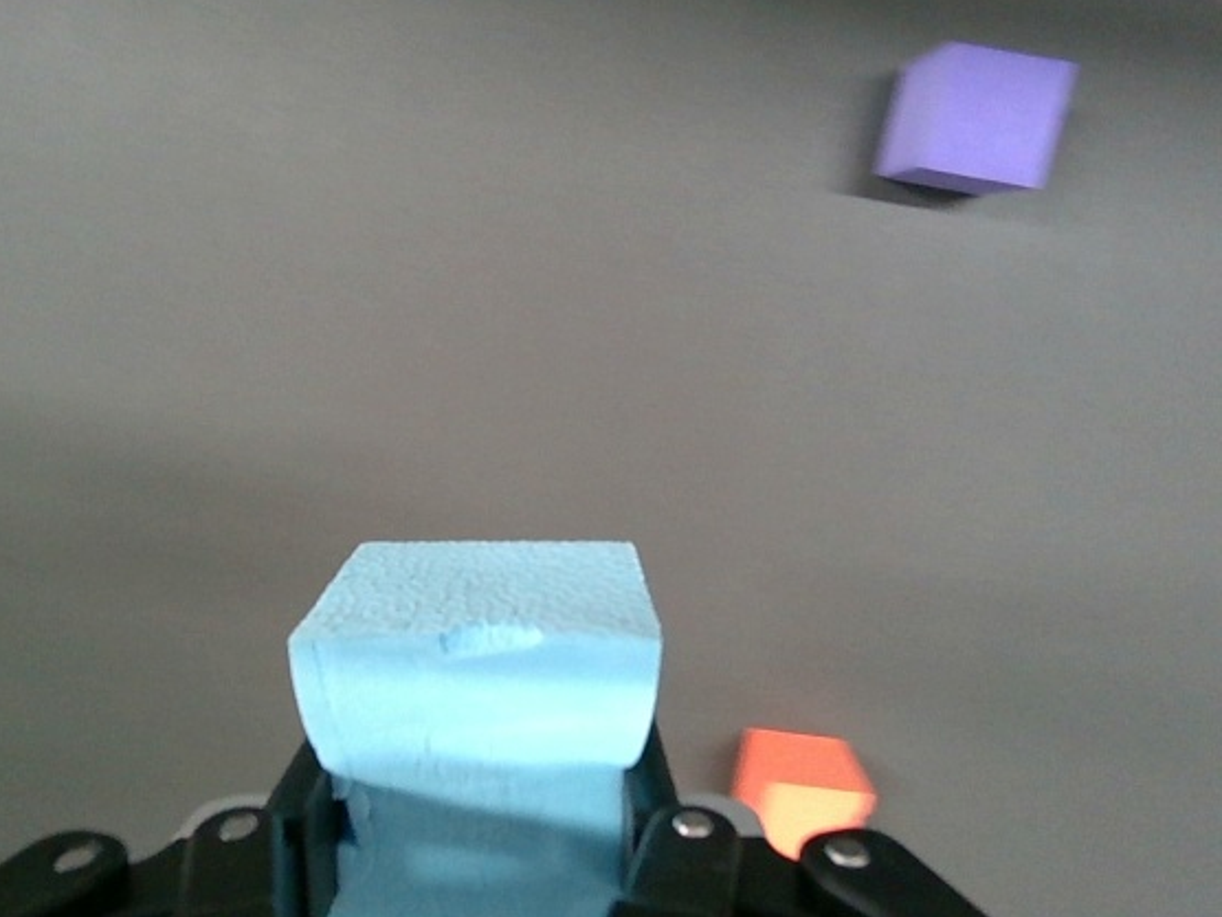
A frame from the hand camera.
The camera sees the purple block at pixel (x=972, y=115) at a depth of 16.6 inches.
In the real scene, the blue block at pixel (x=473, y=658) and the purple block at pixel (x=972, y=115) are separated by 16.7 inches, point to point.
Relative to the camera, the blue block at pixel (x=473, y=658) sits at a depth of 5.2 inches.
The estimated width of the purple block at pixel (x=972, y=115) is 3.5 inches.
